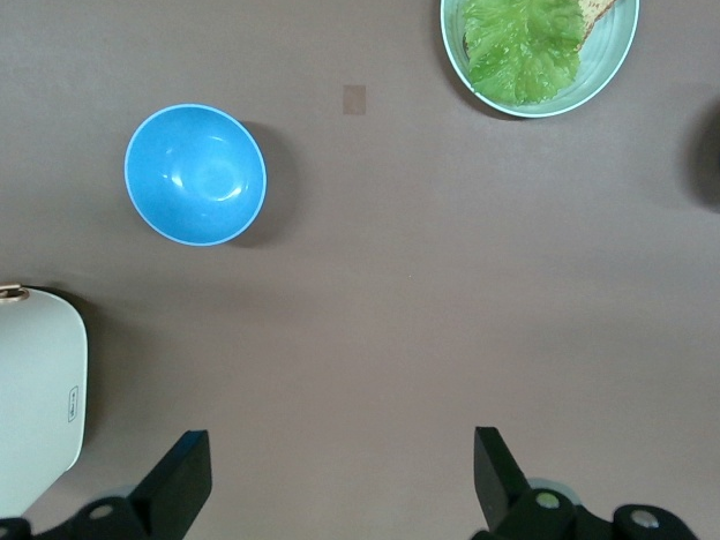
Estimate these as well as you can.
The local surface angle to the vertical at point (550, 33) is 55 degrees.
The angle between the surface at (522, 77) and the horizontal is 3 degrees.
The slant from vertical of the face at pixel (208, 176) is 89 degrees.
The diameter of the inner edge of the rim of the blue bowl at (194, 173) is 124 millimeters.
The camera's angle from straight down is 14 degrees.
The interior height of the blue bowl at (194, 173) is 46 millimeters.
